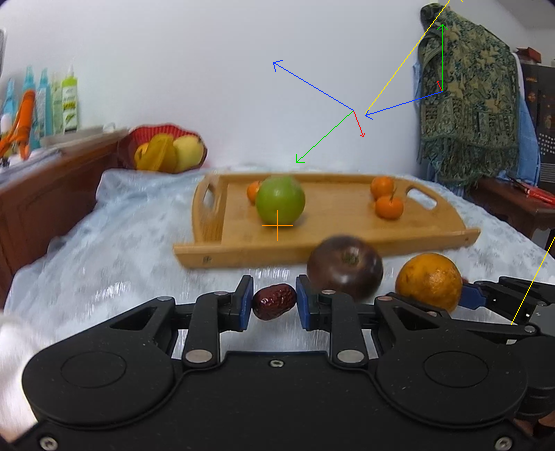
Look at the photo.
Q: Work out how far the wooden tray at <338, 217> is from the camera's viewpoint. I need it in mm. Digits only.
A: 345
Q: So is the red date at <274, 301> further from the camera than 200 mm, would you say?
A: no
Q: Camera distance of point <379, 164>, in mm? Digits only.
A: 820
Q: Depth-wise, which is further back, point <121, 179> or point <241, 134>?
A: point <241, 134>
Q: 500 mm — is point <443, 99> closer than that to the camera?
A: no
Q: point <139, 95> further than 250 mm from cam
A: yes
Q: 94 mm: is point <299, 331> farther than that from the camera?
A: yes
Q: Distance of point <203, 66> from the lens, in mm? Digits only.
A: 618
